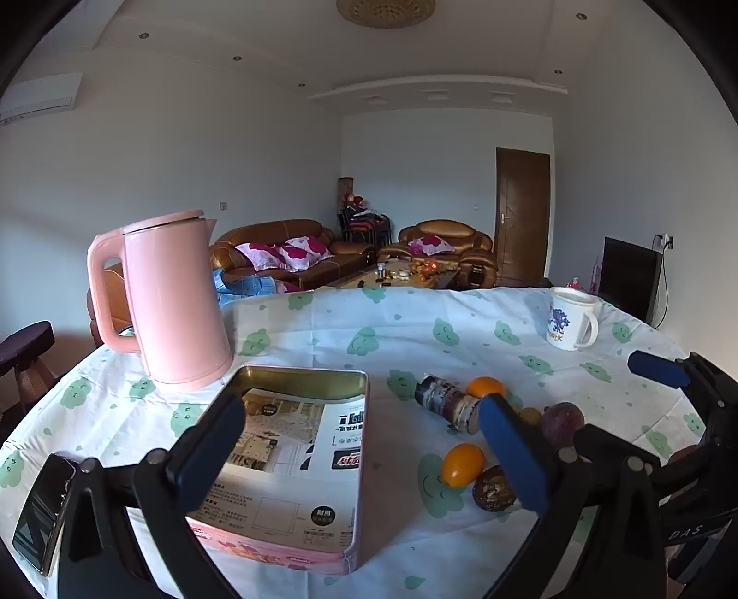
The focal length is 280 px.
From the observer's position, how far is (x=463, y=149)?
3.571m

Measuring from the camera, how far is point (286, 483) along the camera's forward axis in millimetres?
202

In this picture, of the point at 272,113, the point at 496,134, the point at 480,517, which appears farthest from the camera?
the point at 496,134

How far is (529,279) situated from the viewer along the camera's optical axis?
12.597ft

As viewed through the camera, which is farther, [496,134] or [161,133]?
[496,134]

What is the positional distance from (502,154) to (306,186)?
301.2 centimetres

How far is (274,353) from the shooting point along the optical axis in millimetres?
416

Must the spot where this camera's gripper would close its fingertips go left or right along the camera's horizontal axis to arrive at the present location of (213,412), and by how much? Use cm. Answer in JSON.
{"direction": "left", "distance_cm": 5.2}

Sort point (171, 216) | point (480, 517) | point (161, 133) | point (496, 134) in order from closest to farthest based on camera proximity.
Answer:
point (480, 517), point (171, 216), point (161, 133), point (496, 134)

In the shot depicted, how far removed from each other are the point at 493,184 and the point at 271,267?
3.417 meters

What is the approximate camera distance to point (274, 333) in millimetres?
447

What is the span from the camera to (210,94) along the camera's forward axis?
1.921 metres

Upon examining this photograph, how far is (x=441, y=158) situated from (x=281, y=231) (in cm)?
269.6

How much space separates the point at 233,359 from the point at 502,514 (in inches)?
15.87

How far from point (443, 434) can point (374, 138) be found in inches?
191.05

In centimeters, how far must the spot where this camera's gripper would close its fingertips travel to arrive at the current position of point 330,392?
18.7

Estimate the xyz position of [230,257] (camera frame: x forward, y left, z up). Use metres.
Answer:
(2.308, 1.175, 0.520)

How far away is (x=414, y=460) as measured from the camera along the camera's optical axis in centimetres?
23.0

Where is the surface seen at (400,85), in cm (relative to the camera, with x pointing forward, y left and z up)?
(282.2, -52.1, 308.9)

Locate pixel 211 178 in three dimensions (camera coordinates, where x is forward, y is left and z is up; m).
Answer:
(2.323, 1.510, 1.384)

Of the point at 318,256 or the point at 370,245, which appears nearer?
the point at 318,256

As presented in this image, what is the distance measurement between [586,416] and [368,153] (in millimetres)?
4828

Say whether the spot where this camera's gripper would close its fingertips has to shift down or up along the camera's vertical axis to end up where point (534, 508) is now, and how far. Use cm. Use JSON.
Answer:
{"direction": "down", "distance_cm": 2.1}

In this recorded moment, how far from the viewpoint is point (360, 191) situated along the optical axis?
14.556ft

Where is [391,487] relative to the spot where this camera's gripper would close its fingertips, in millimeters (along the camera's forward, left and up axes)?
(73, -25, -109)

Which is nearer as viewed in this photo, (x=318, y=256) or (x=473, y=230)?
(x=318, y=256)

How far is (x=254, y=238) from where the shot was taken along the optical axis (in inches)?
105.55
